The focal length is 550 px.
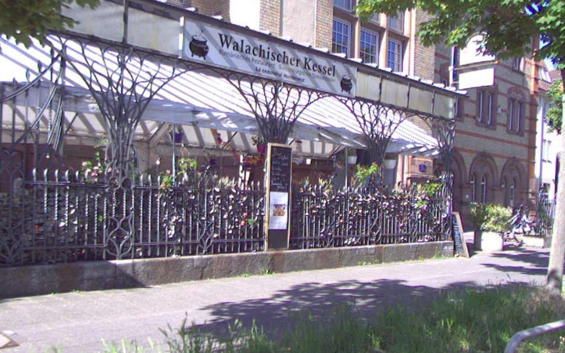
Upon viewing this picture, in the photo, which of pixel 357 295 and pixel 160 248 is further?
pixel 160 248

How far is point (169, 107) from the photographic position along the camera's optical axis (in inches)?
304

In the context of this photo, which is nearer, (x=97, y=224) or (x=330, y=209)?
(x=97, y=224)

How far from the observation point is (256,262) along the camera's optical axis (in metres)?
8.68

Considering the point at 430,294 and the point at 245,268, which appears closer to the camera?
the point at 430,294

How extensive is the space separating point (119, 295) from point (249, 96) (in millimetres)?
3836

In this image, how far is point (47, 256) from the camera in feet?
20.9

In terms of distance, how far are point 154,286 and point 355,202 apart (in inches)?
194

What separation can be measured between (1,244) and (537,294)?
249 inches

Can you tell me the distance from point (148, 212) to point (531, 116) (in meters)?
28.9

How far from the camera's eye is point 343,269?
9.42m

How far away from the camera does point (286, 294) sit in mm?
6872

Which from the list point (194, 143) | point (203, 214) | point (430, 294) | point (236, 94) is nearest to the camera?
point (430, 294)

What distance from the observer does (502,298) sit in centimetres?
650

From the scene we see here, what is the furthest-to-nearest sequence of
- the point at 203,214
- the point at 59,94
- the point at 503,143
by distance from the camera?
the point at 503,143, the point at 203,214, the point at 59,94

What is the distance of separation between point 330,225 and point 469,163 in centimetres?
1861

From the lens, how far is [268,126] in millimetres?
9144

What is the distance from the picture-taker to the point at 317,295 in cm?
695

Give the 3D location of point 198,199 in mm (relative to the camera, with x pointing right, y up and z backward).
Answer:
(-1228, -319, -7975)

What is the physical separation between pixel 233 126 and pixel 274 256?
212 centimetres

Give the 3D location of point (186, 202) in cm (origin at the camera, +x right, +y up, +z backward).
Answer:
(-137, -35, -780)

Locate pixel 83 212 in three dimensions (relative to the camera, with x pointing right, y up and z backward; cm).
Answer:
(-250, -44, -675)

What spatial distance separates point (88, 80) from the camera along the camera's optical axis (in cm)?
718
